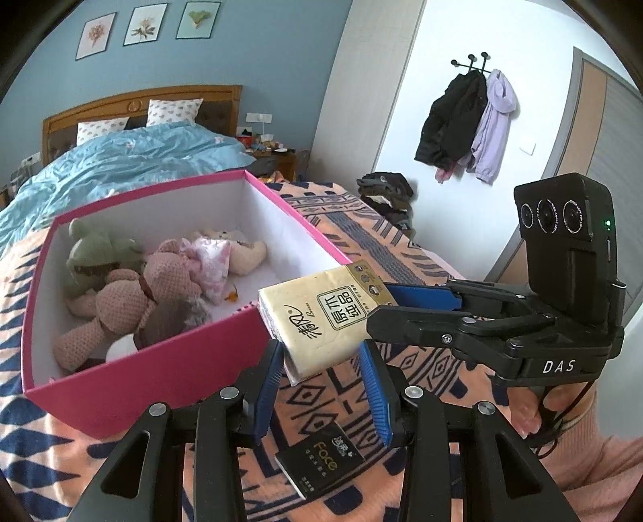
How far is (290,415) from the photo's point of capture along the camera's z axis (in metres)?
0.206

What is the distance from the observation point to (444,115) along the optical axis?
101.3 cm

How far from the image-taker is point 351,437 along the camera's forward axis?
0.202 m

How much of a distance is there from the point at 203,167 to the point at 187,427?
115.8 centimetres

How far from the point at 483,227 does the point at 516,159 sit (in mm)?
478

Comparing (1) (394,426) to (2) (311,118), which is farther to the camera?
(2) (311,118)

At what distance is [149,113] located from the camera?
1122 millimetres

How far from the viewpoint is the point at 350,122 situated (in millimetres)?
1793

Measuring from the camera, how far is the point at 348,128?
1.842m

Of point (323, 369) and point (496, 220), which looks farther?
point (496, 220)

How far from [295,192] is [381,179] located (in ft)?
3.712

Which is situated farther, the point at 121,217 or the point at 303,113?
the point at 303,113

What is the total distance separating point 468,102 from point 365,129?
3.152ft

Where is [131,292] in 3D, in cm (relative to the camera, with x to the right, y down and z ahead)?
(-19.3, 1.0, 19.5)

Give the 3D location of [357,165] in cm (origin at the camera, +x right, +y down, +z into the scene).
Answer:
(29.0, -98.6, 190.1)

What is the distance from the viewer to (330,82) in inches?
70.64

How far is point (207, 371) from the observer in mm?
167

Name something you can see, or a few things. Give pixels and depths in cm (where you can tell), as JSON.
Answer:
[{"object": "pink box", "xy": [133, 378], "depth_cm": 11.5}, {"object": "blue duvet", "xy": [120, 160]}, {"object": "black tissue pack", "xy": [317, 461], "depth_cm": 16.3}, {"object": "yellow tissue pack", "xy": [325, 317], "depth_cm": 12.8}]
